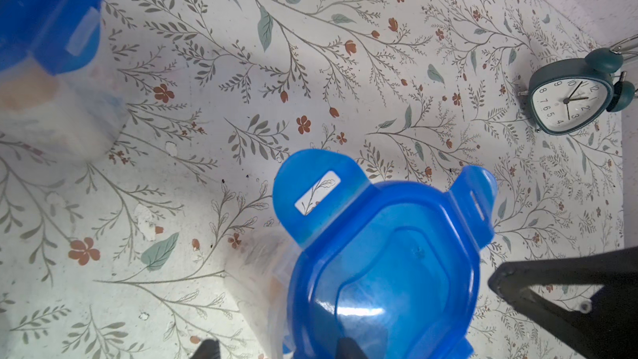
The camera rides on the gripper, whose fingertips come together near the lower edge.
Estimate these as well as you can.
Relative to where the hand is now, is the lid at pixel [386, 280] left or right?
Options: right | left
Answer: right
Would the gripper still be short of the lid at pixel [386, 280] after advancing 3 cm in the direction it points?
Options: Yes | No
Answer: No
